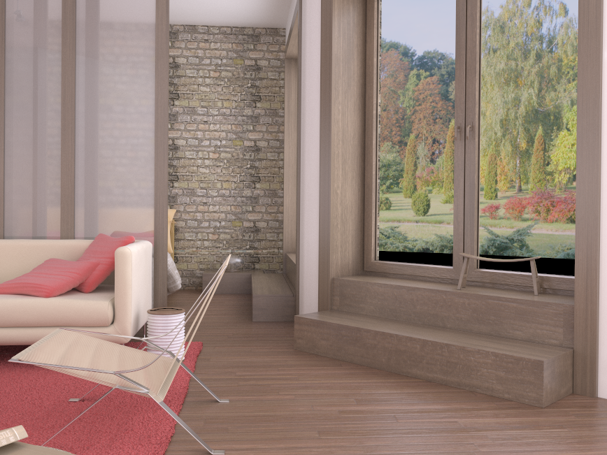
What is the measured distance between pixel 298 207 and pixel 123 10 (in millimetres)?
2101

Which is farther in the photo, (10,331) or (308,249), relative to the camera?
(308,249)

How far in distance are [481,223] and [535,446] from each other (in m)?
1.86

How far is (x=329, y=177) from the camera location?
465 centimetres

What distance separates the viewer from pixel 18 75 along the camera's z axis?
15.5ft

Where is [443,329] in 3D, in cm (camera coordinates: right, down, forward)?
(88, 65, 394)

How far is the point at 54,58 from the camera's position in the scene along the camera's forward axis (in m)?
4.73

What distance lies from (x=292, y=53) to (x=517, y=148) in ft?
11.9

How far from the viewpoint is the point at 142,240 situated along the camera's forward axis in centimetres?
457

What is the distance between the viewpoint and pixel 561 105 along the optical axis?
3.82 metres

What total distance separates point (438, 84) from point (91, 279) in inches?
108

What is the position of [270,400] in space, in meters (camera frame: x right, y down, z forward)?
(-0.17, 0.90, 3.22)

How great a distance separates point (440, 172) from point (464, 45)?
892 mm

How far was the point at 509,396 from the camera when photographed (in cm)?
327

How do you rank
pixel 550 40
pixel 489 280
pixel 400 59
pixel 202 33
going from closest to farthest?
pixel 550 40
pixel 489 280
pixel 400 59
pixel 202 33

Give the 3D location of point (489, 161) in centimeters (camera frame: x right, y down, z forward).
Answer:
(125, -45, 416)

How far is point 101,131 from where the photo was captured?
4735mm

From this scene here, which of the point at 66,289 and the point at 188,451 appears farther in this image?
the point at 66,289

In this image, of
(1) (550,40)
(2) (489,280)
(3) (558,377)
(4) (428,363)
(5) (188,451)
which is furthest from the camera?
(2) (489,280)

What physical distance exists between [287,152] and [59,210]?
10.2ft

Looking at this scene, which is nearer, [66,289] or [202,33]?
[66,289]

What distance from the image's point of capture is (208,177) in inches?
300

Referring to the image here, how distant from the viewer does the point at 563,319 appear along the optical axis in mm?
3466
